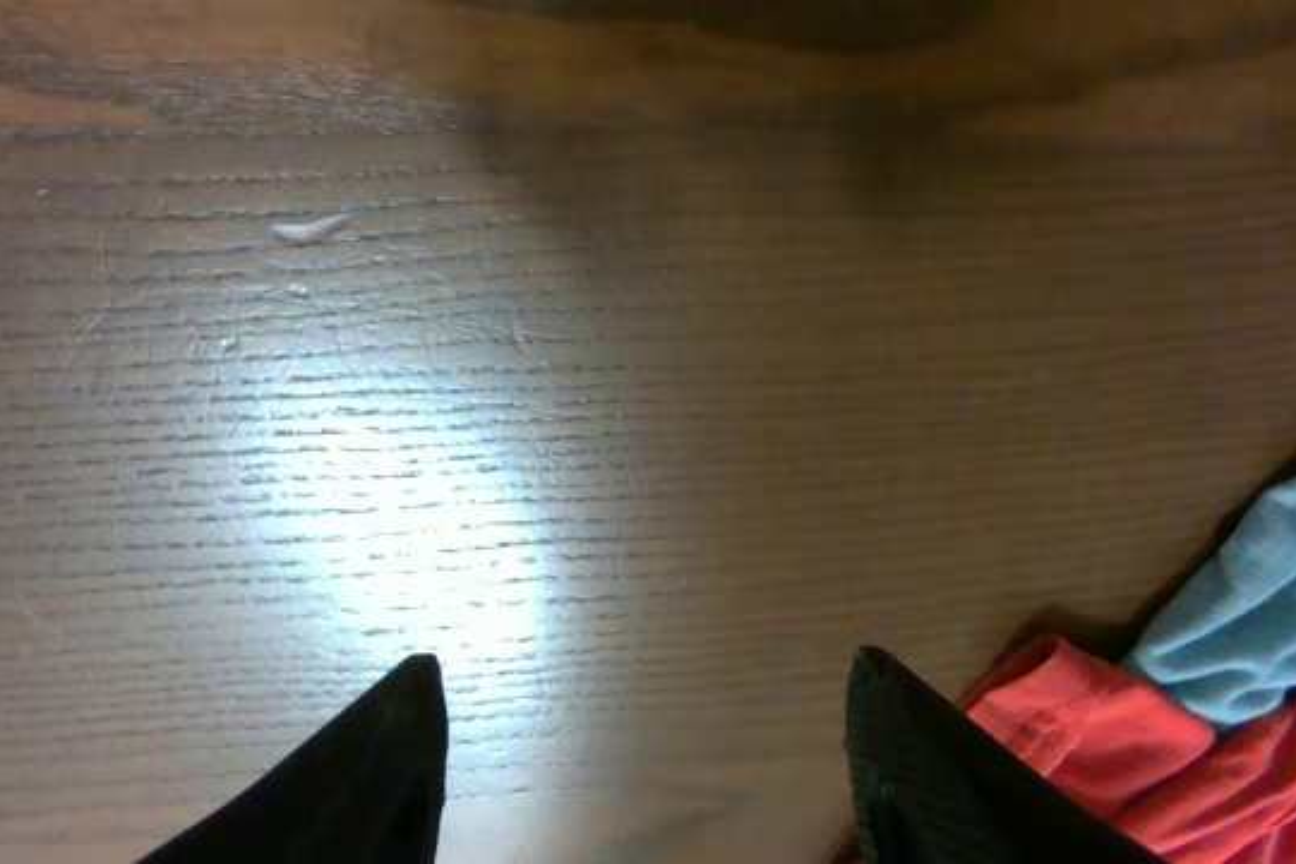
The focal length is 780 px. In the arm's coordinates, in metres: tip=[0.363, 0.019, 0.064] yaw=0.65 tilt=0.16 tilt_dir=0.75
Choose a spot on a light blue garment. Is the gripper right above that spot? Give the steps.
Light blue garment: at (1290, 613)
Spot straight below the gripper: (584, 451)
Offset right in the picture ≈ 0.175 m
Offset up in the picture ≈ -0.051 m
Picture right, in the arm's axes = (cos(yaw), sin(yaw)) = (cos(0.65), sin(0.65)) = (0.796, 0.605)
Picture up, in the arm's axes = (-sin(yaw), cos(yaw)) = (-0.605, 0.796)
Move = offset right * picture right + offset up * picture up = 0.175 * (0.796, 0.605) + (-0.051) * (-0.605, 0.796) = (0.170, 0.065) m
Target = tip + move = (0.363, 0.019) + (0.170, 0.065) = (0.533, 0.084) m
Distance to move = sqrt(0.170^2 + 0.065^2) = 0.182 m
Lined up (within 0.02 m)? 0.182 >= 0.02, so no
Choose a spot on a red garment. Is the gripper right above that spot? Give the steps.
Red garment: at (1290, 790)
Spot straight below the gripper: (584, 451)
Offset right in the picture ≈ 0.181 m
Offset up in the picture ≈ -0.100 m
Picture right, in the arm's axes = (cos(yaw), sin(yaw)) = (cos(0.65), sin(0.65)) = (0.796, 0.605)
Picture up, in the arm's axes = (-sin(yaw), cos(yaw)) = (-0.605, 0.796)
Move = offset right * picture right + offset up * picture up = 0.181 * (0.796, 0.605) + (-0.100) * (-0.605, 0.796) = (0.205, 0.030) m
Target = tip + move = (0.363, 0.019) + (0.205, 0.030) = (0.568, 0.049) m
Distance to move = sqrt(0.205^2 + 0.030^2) = 0.207 m
Lined up (within 0.02 m)? 0.207 >= 0.02, so no
